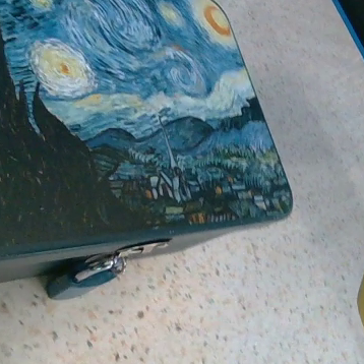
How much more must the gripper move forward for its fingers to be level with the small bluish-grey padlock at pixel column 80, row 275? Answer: 1.7 inches
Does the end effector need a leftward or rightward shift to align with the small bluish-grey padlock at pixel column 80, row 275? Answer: Left
